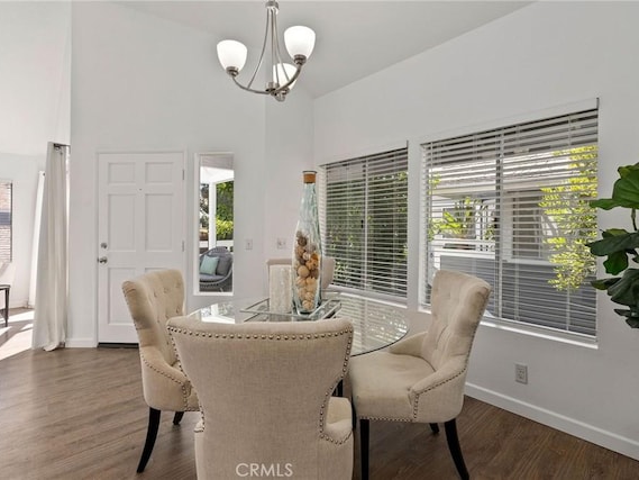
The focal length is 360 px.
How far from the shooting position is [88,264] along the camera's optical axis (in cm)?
369

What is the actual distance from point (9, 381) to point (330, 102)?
12.9 feet

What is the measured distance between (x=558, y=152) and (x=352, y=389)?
199 cm

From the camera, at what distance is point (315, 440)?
109 centimetres

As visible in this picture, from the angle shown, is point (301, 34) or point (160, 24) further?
point (160, 24)

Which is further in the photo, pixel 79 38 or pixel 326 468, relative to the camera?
pixel 79 38

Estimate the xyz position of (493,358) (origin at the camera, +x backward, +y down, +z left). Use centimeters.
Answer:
(-259, 85, -126)

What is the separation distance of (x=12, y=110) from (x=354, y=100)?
4598 millimetres

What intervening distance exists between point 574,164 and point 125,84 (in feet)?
13.2

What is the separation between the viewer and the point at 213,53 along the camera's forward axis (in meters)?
3.72

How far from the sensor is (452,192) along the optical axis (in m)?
2.92

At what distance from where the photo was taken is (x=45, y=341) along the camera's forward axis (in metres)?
3.59

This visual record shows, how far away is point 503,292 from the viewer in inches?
103

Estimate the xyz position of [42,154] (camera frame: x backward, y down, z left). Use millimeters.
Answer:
(-5479, -1321, 4297)

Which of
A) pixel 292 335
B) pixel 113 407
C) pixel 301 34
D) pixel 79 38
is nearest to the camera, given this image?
pixel 292 335

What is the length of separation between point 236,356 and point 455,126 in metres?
2.59

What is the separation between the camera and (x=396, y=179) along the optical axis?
134 inches

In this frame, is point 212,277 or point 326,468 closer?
point 326,468

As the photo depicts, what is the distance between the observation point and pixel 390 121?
339 centimetres

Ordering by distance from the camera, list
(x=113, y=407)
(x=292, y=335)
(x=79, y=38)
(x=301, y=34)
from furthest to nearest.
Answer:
(x=79, y=38), (x=113, y=407), (x=301, y=34), (x=292, y=335)

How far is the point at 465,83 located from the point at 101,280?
3.88 meters

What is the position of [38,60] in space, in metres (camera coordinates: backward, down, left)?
(-4.28, -2.17, 3.40)

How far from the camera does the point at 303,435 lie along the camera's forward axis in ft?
3.52
